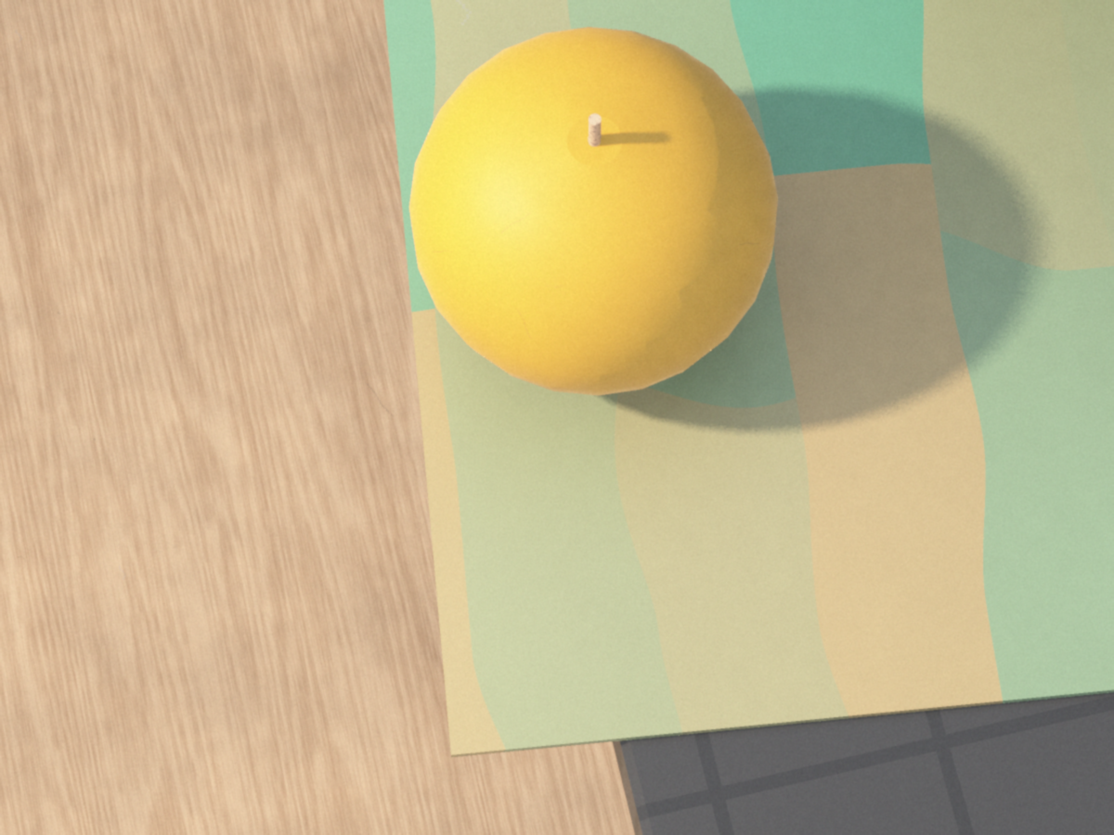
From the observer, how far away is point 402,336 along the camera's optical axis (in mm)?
1633

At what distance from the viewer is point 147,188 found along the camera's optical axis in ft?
5.46

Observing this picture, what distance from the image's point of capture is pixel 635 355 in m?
0.62

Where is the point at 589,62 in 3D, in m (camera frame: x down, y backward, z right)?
(-0.072, -0.615, 0.007)

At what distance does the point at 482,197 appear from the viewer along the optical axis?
609 millimetres

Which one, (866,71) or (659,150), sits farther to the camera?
(866,71)

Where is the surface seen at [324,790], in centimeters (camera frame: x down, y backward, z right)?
(19.1, -155.1, -11.9)

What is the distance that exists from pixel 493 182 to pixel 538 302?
0.085 ft

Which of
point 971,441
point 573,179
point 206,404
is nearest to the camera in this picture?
point 573,179

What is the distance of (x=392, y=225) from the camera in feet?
5.43

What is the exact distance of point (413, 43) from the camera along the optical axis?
69.2cm

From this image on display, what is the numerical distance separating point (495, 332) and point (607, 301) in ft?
0.09

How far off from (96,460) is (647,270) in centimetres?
104.0

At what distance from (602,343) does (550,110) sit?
4.8 centimetres

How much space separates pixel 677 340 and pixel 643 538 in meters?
0.05

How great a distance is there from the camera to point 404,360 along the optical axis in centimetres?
162.8

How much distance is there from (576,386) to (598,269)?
0.04 meters

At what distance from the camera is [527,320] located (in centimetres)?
61.2

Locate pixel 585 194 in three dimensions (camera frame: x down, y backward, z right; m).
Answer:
(-0.044, -0.603, 0.006)

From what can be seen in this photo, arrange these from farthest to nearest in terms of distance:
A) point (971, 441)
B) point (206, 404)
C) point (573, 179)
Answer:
point (206, 404)
point (971, 441)
point (573, 179)

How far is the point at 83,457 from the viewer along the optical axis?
161.1cm

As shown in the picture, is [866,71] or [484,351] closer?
[484,351]

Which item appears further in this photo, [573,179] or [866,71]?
[866,71]
